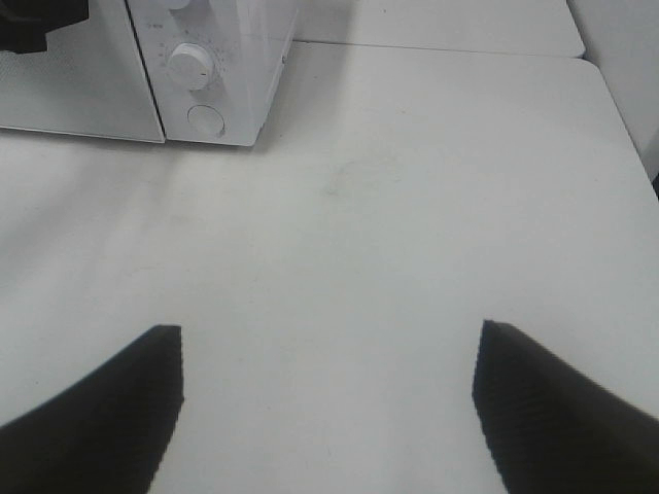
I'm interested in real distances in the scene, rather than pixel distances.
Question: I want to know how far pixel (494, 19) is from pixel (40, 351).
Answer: That's roughly 27.6 inches.

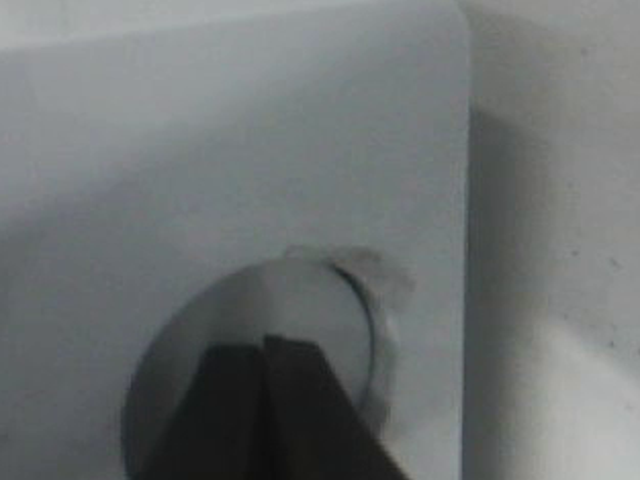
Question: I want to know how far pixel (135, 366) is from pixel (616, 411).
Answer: That's roughly 2.5 inches.

